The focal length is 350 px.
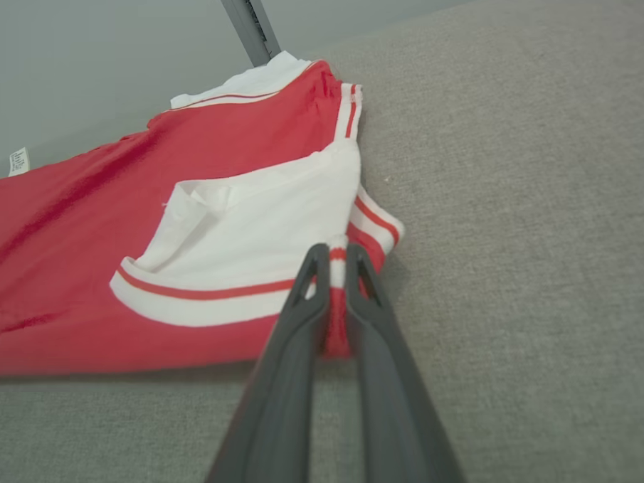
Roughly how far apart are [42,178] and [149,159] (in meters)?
0.126

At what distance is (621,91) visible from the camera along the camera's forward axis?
0.177 meters

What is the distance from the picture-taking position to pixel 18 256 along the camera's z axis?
26.3cm

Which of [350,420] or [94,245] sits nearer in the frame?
[350,420]

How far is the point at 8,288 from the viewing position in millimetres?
242

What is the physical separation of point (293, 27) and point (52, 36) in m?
0.444

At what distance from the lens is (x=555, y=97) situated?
189 mm

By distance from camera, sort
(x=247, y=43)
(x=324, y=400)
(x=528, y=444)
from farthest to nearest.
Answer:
1. (x=247, y=43)
2. (x=324, y=400)
3. (x=528, y=444)

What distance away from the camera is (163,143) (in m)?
0.290

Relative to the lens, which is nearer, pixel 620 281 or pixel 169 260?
pixel 620 281

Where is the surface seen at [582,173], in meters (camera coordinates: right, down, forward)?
(0.123, -0.032, 0.155)

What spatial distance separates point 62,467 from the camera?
163mm

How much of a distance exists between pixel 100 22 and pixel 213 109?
1.715 ft

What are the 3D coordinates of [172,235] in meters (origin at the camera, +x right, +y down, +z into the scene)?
(-0.079, -0.003, 0.189)

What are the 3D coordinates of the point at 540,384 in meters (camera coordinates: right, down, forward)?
(0.076, 0.050, 0.116)

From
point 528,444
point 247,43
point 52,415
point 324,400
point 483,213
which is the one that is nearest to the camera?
point 528,444

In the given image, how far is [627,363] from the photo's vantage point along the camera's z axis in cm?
11.0

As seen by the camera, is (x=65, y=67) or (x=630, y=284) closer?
(x=630, y=284)

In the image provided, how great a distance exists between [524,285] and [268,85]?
0.263 m

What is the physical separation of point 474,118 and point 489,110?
11 millimetres

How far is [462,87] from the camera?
22.2 centimetres

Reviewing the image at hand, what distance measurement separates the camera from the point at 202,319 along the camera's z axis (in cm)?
14.7

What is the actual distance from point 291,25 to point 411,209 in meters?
0.572
